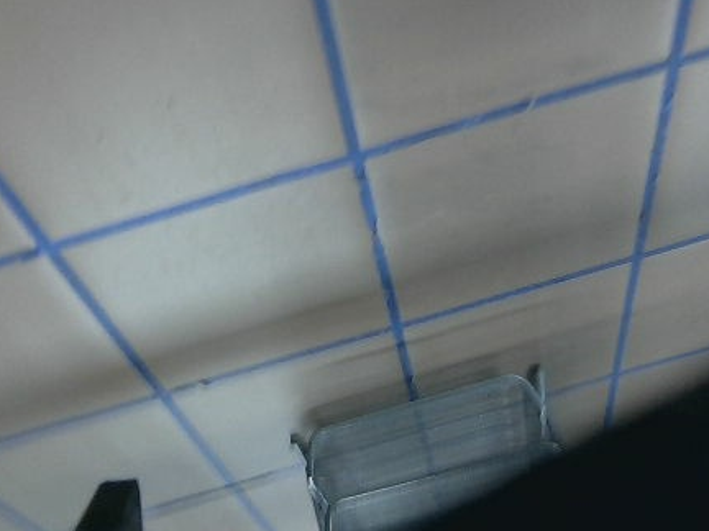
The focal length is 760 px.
the spot at pixel (87,208) z-depth:
486 mm
the spot at pixel (292,7) to the spot at pixel (586,349) dist:
513 mm
the spot at pixel (292,7) vs the spot at pixel (594,258) farther:
the spot at pixel (594,258)
more distant: the spot at pixel (319,436) or the spot at pixel (695,72):
the spot at pixel (319,436)
camera range to the spot at pixel (586,349):
795 mm
depth reading for the spot at pixel (432,76):
492 mm
